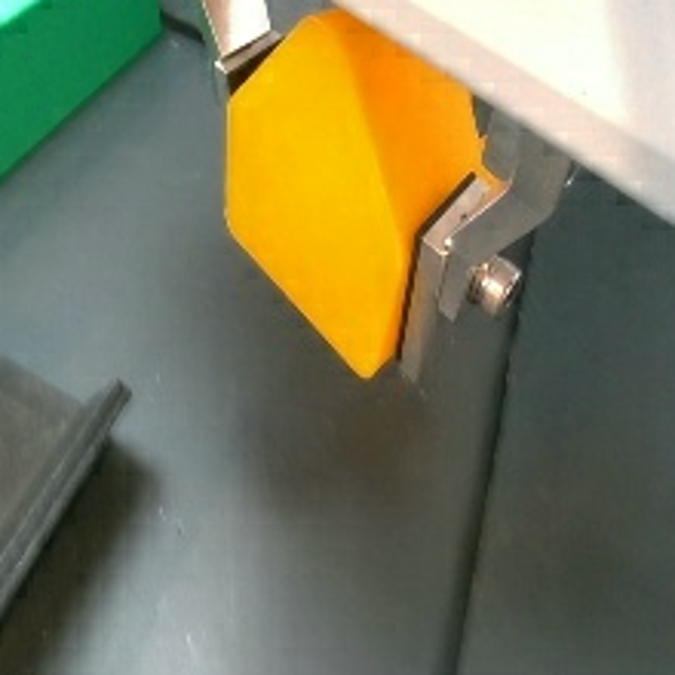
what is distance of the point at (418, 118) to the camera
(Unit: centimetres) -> Approx. 11.8 centimetres.
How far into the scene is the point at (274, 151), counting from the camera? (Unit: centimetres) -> Approx. 12.9 centimetres.
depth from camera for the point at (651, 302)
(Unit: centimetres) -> Approx. 17.9 centimetres.
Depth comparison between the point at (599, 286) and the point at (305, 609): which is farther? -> The point at (599, 286).
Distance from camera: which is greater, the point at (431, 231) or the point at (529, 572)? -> The point at (529, 572).
